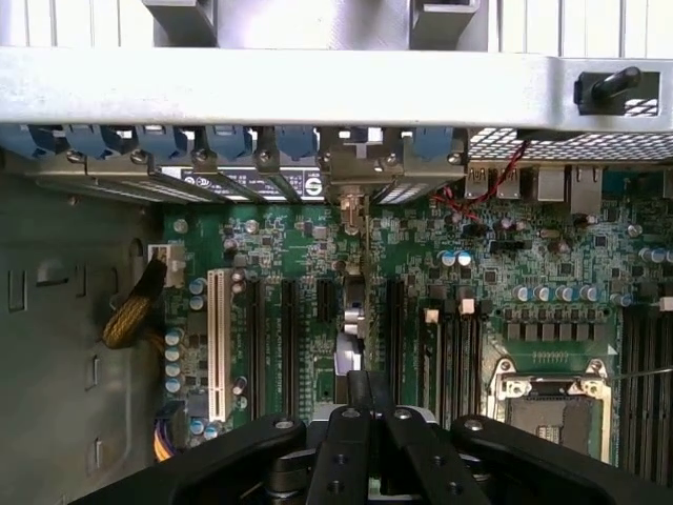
pixel (369, 45)/pixel (82, 297) closer to camera = pixel (82, 297)
pixel (160, 217)/pixel (420, 76) closer to camera = pixel (420, 76)
measured distance pixel (82, 297) to pixel (606, 241) (cm) = 28
